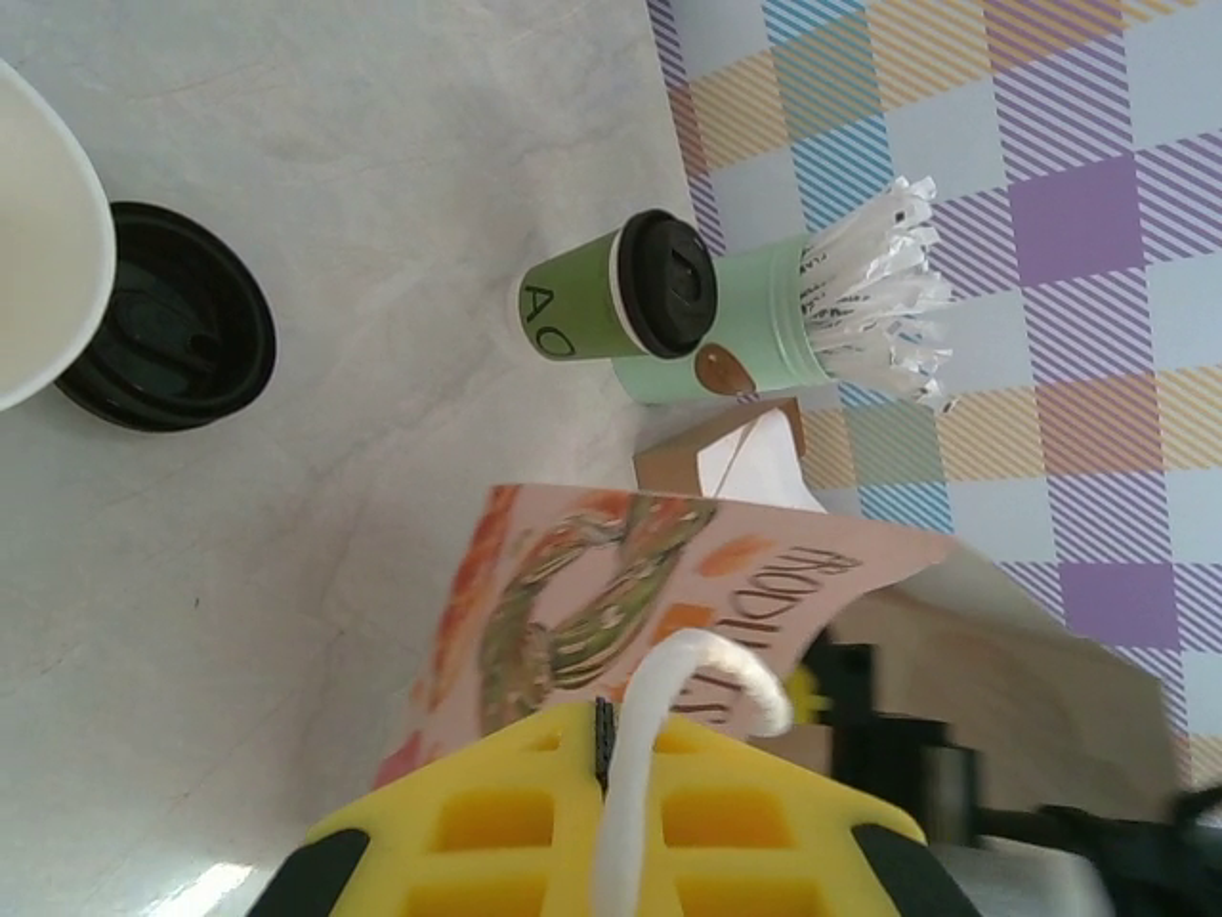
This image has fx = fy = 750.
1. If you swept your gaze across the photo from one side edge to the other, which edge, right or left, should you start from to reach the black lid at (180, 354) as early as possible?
left
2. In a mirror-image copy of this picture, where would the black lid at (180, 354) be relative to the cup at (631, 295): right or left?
right
